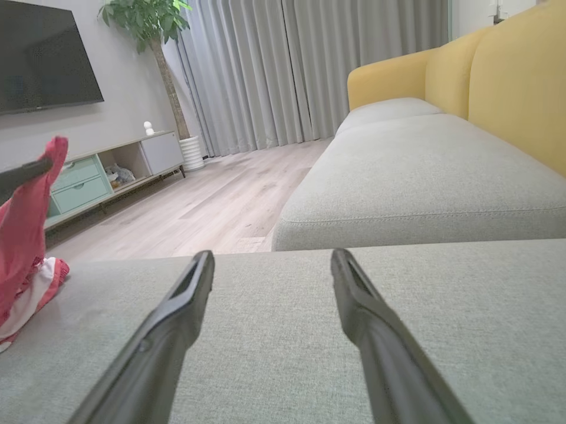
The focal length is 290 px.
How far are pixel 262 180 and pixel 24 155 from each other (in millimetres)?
1692

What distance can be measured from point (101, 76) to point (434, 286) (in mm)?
3186

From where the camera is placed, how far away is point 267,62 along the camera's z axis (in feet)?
11.320

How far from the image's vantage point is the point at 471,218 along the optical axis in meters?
0.484

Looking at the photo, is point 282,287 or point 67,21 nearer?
point 282,287

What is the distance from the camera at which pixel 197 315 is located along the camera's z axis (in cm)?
8.4

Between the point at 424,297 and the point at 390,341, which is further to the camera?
the point at 424,297

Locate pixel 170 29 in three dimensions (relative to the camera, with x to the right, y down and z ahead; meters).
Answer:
(-1.103, -1.786, 2.896)

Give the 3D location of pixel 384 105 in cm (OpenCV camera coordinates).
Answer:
(71.8, -75.3, 215.3)

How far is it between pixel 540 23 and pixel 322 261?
2.765 ft

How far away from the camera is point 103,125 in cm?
255.7

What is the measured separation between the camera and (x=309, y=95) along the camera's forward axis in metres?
3.473

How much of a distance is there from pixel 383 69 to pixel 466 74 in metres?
1.338

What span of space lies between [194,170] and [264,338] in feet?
11.078

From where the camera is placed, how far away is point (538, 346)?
0.184 meters

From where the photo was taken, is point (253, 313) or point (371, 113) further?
point (371, 113)

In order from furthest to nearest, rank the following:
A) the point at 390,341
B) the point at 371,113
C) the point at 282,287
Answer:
the point at 371,113
the point at 282,287
the point at 390,341

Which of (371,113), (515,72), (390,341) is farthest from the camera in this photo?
(371,113)

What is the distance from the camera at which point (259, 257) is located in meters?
0.401

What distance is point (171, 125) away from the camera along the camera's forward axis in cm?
335.9

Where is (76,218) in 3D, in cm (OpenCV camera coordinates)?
(-170.9, 4.9, 231.4)

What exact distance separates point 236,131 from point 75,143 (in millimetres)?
1970

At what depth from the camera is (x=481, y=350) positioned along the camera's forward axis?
0.189m
